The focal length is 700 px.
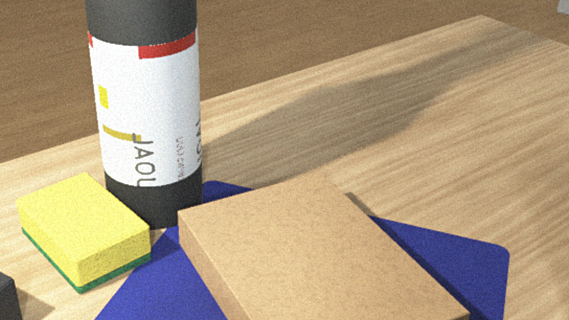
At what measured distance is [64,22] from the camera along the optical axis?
8.389ft

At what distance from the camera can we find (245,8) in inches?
107.33

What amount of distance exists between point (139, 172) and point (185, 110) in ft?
0.186

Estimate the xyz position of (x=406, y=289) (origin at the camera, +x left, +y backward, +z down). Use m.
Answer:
(-0.074, -0.438, 0.079)

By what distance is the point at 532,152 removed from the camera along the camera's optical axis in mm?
643

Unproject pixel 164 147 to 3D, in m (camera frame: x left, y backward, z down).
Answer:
(0.085, -0.492, -0.009)

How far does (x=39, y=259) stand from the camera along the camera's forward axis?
0.493 metres

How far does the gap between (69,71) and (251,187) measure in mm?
1772

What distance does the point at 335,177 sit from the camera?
59.7cm

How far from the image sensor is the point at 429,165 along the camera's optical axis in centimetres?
61.8

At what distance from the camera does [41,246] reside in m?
0.491

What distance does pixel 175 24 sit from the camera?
450 millimetres

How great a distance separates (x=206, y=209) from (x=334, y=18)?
2249mm
